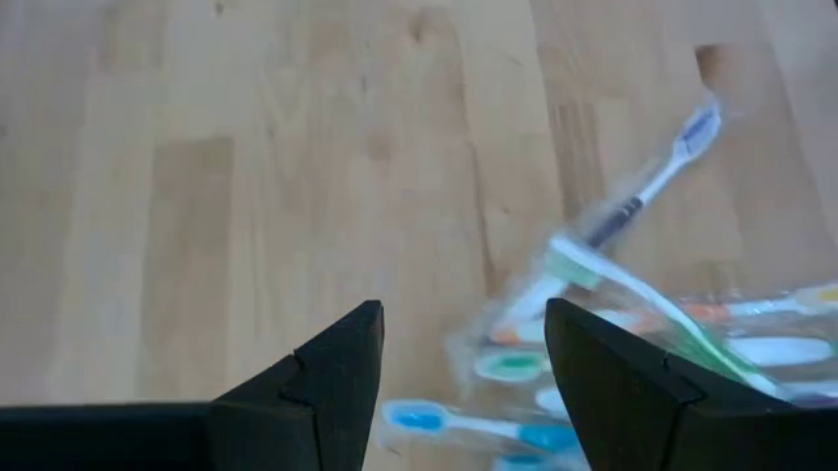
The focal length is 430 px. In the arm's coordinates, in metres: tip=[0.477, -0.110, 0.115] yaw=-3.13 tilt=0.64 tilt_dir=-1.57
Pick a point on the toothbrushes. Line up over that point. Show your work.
Toothbrushes: pixel (629, 314)
Where the gripper would land: (442, 340)
Gap right in the image: about 0.089 m
Gap up in the image: about 0.010 m
Image right, in the arm's axes = (cos(yaw), sin(yaw)) = (cos(-3.13), sin(-3.13)) = (-1.000, -0.012)
Image up, in the arm's axes = (-sin(yaw), cos(yaw)) = (0.012, -1.000)
Move = gap right * image right + gap up * image up = 0.089 * (-1.000, -0.012) + 0.010 * (0.012, -1.000) = (-0.089, -0.011) m
Target = tip + move = (0.477, -0.110) + (-0.089, -0.011) = (0.388, -0.121) m
Distance to move = sqrt((-0.089)^2 + (-0.011)^2) = 0.090 m
Lined up to begin with (within 0.02 m)? 0.090 >= 0.02, so no
